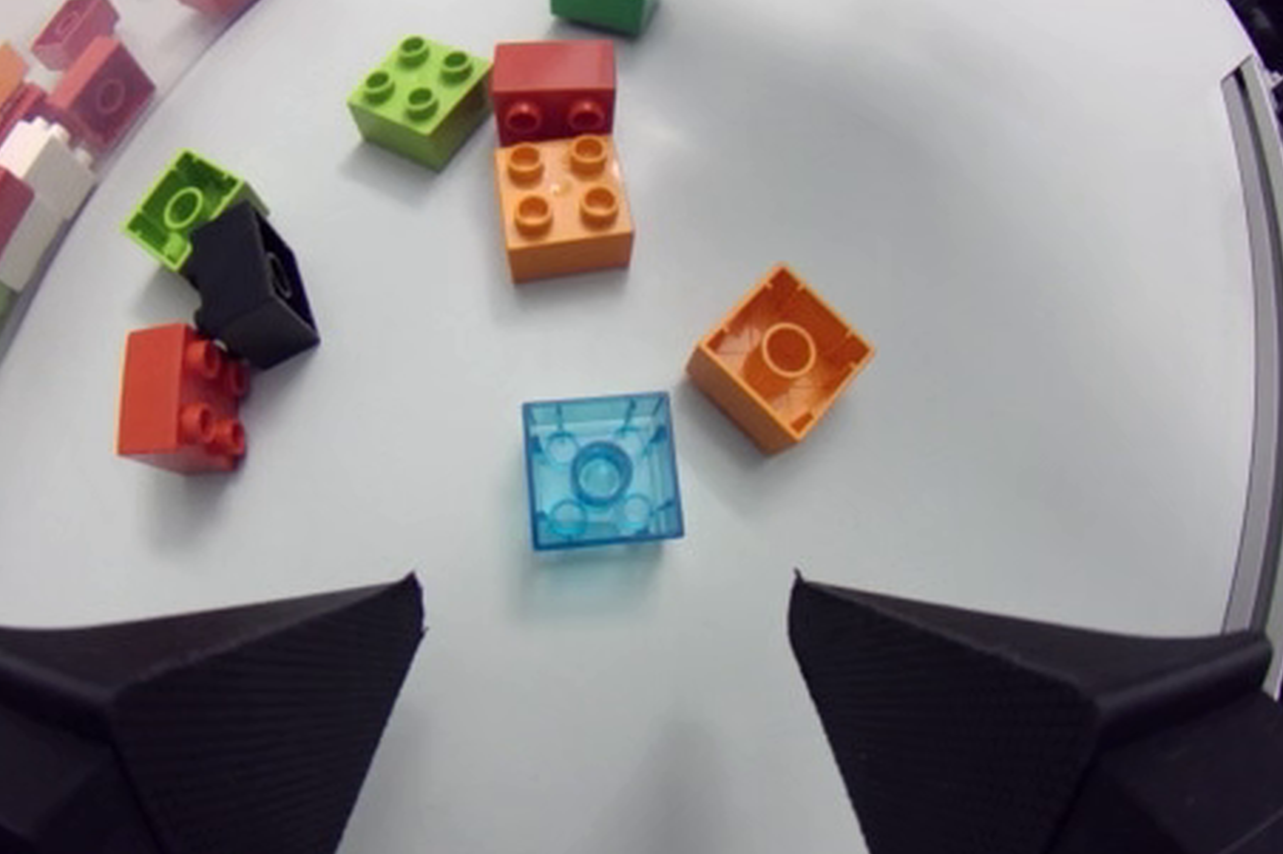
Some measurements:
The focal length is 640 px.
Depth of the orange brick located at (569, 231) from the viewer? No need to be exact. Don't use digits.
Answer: Six inches.
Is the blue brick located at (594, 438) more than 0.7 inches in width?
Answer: Yes.
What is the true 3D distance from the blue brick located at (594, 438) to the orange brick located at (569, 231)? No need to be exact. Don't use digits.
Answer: Two inches.
